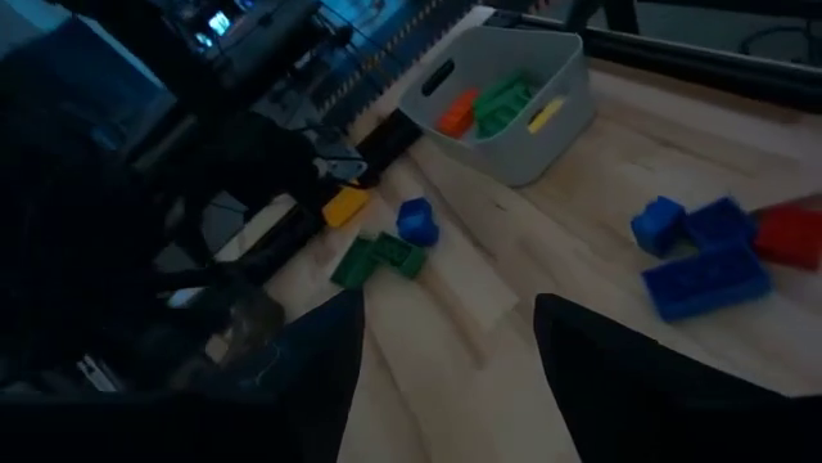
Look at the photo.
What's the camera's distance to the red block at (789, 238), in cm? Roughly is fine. 26 centimeters
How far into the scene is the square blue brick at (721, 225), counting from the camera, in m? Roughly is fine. 0.28 meters
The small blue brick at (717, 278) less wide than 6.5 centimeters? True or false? True
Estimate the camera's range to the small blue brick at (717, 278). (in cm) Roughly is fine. 26 centimeters
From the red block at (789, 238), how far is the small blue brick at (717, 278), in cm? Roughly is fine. 5 centimeters
